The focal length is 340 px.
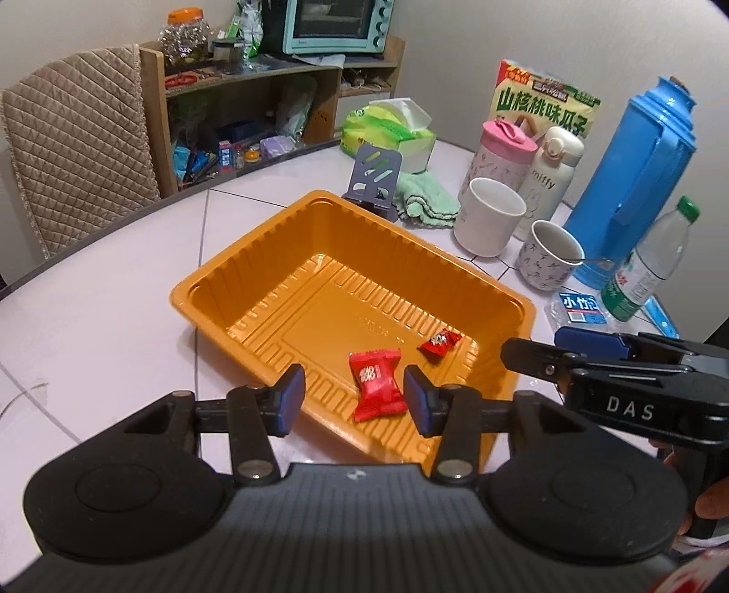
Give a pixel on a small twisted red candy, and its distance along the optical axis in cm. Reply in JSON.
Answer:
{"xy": [440, 342], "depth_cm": 32.0}

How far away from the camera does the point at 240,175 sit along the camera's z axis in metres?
0.495

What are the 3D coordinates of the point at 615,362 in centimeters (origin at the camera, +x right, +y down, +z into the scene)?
(11.6, 3.3, 11.6)

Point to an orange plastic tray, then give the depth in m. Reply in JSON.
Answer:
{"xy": [255, 249], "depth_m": 0.313}

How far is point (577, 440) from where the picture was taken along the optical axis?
60 mm

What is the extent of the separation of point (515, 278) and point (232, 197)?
16.35 inches

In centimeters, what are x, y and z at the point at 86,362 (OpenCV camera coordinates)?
(-27.1, 7.4, 25.7)

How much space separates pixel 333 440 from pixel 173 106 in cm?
118.9

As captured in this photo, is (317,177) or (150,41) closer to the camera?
(317,177)

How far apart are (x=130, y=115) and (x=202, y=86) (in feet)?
0.784

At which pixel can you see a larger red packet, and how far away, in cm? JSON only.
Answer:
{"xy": [377, 386], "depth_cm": 27.3}

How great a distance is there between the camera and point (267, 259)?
33.1 cm

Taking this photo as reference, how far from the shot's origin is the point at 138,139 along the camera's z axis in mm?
757

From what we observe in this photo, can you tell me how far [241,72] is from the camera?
761 millimetres

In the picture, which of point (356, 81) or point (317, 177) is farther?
point (356, 81)

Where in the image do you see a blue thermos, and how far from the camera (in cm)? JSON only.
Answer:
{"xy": [638, 183], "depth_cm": 30.3}

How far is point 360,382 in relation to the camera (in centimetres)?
28.1

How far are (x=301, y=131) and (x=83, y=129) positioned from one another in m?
0.768

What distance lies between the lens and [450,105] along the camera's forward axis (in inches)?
42.58

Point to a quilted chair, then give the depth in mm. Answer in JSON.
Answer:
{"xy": [78, 160], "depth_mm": 652}

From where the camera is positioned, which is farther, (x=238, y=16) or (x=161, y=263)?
(x=238, y=16)

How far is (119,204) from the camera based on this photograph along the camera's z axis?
2.714 feet
